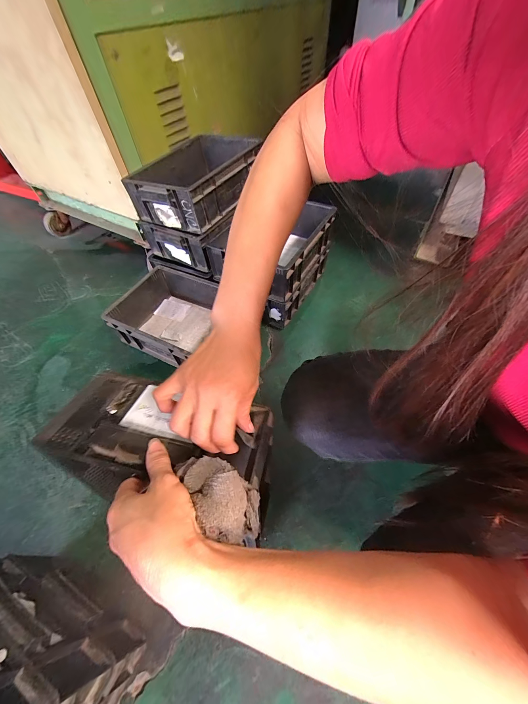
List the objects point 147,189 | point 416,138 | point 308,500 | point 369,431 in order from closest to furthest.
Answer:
point 416,138, point 369,431, point 308,500, point 147,189

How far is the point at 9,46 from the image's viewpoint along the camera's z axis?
577 millimetres

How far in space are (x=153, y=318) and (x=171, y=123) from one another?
0.56 metres

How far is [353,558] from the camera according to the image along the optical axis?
178 millimetres

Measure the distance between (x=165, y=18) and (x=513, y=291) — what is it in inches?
38.31

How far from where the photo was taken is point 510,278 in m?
0.16

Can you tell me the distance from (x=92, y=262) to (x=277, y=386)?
945 mm

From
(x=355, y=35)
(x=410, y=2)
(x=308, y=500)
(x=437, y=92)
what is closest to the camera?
(x=437, y=92)

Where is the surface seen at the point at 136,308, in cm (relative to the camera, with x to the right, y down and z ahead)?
(-39.8, -13.5, 82.2)

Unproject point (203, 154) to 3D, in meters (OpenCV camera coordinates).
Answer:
(-0.195, -0.633, 0.842)

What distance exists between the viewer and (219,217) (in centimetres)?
72.4

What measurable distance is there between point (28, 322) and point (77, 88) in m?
0.69

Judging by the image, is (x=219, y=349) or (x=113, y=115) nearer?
(x=219, y=349)

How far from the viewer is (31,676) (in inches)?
10.30

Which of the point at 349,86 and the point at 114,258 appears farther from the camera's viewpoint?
the point at 114,258

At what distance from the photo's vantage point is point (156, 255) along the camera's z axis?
0.85 metres

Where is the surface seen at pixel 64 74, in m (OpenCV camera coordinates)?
(-0.423, -0.588, 0.556)

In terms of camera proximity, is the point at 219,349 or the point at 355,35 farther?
the point at 355,35

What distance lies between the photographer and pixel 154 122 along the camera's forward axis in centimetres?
85.2

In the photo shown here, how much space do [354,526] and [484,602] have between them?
410 millimetres

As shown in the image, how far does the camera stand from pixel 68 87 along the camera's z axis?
58.2 centimetres

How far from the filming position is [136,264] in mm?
1056

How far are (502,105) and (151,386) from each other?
38.9 cm
